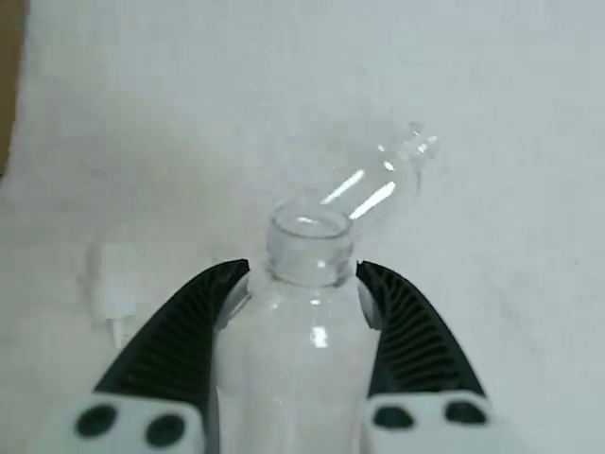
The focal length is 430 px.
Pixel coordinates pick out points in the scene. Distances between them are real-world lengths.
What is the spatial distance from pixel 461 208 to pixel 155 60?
0.181 m

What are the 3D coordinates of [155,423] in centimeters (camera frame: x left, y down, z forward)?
(2.7, 3.4, 7.4)

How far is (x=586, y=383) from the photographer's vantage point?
22.9 centimetres

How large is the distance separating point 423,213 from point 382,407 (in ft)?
0.530

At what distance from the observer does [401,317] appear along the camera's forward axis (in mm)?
108

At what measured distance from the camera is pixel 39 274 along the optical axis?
0.753ft

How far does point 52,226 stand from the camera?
22.8 centimetres

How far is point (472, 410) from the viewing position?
0.078m

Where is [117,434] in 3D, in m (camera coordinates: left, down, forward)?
(0.031, 0.034, 0.070)

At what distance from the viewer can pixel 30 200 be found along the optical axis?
228 millimetres

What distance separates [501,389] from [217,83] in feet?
0.732

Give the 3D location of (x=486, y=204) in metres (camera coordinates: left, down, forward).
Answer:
(-0.094, -0.012, 0.228)

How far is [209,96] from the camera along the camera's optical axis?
22.9 centimetres

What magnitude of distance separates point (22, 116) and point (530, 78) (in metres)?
0.275

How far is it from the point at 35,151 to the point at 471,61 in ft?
0.789

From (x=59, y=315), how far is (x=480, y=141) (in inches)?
9.69

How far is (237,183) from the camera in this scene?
22.9 cm

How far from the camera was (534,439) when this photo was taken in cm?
22.9
